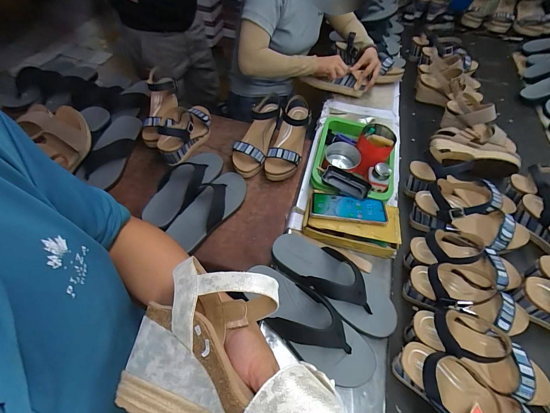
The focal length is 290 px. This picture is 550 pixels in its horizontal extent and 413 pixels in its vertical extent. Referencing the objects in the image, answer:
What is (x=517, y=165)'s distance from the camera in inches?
31.58

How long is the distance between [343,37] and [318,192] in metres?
0.75

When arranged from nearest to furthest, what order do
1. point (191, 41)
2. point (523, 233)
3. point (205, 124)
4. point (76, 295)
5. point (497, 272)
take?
point (76, 295)
point (497, 272)
point (523, 233)
point (205, 124)
point (191, 41)

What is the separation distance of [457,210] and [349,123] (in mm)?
389

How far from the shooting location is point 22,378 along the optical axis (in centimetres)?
16.3

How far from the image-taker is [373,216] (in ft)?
2.07

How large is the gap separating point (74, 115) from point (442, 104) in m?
1.14

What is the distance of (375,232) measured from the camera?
609 mm

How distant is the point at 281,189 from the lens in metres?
0.81

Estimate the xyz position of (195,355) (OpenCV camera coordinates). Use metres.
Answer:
(-0.066, 0.124, 0.240)

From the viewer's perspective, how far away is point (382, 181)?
2.232ft

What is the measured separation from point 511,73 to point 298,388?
1.47 meters

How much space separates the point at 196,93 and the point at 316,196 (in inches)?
42.78

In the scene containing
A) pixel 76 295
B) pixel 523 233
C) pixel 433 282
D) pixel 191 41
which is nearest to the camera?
pixel 76 295

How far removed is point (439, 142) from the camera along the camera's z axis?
86.8cm

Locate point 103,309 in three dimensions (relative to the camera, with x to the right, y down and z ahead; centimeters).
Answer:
(-15.7, 9.5, 26.5)

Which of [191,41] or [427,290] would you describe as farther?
[191,41]

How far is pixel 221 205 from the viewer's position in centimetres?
69.9

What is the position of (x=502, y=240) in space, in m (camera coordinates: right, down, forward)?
(0.503, 0.076, 0.640)

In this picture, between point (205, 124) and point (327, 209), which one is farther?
point (205, 124)

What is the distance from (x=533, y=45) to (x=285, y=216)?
1.45m

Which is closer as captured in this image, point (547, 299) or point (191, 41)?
point (547, 299)

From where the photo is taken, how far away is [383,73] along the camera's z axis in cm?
100.7
